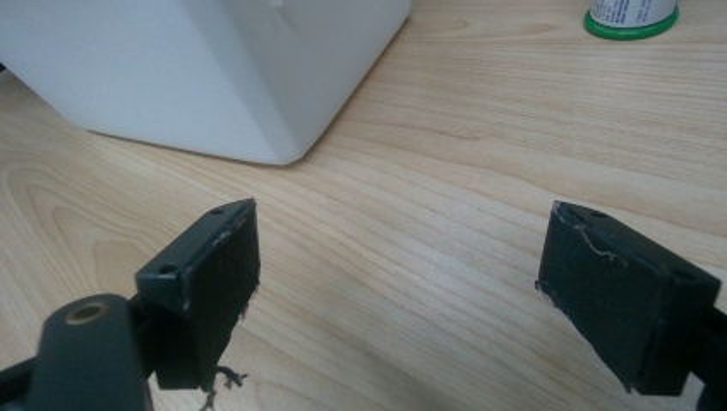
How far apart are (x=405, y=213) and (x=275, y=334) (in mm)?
67

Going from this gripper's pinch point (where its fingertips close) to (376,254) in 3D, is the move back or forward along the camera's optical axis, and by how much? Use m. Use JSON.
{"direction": "forward", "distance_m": 0.030}

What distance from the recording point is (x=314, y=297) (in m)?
0.137

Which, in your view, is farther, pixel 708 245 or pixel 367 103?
pixel 367 103

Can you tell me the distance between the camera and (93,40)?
0.525ft

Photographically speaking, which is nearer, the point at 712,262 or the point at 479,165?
the point at 712,262

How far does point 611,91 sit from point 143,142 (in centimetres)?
26.5

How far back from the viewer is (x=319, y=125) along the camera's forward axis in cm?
18.3

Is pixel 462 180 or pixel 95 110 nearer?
pixel 462 180

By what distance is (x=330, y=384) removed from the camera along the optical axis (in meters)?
0.116

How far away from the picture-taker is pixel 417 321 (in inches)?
4.79

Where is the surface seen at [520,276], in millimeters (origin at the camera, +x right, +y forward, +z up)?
(52, 122, -23)

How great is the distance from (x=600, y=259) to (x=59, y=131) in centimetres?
36.5

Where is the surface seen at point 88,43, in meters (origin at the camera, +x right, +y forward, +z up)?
(-0.122, 0.164, 0.072)

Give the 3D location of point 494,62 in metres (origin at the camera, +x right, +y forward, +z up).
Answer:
(0.070, 0.197, 0.076)

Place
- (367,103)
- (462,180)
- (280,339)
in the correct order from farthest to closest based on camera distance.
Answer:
1. (367,103)
2. (462,180)
3. (280,339)

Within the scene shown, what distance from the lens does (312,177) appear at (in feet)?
0.587

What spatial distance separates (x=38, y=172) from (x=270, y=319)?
23.4cm

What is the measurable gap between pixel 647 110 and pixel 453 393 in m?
0.137

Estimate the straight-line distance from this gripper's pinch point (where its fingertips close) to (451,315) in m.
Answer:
0.036

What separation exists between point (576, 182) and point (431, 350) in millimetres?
83

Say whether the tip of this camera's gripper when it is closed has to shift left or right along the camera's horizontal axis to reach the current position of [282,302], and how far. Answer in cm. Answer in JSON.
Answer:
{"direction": "left", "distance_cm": 3.9}

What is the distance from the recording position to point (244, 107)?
0.152 metres

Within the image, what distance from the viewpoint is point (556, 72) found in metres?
0.180

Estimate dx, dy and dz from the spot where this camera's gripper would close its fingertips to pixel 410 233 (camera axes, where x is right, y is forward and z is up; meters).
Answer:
(0.010, 0.032, -0.004)

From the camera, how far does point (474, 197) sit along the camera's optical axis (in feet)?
0.480

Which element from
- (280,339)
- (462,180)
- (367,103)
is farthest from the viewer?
(367,103)
